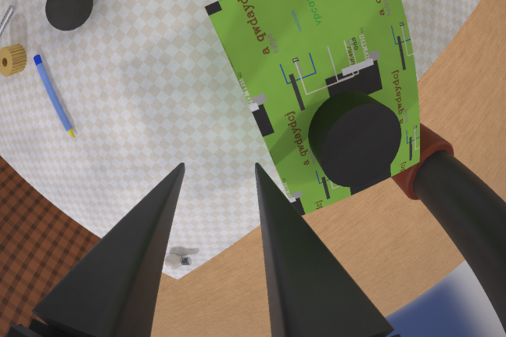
In this image, the gear @ (12, 59) sits on the gripper's left.
In this image, the ball @ (69, 5) sits on the gripper's left.
In this image, the bulb @ (176, 261) sits on the gripper's left.
In this image, the pen @ (53, 95) sits on the gripper's left.
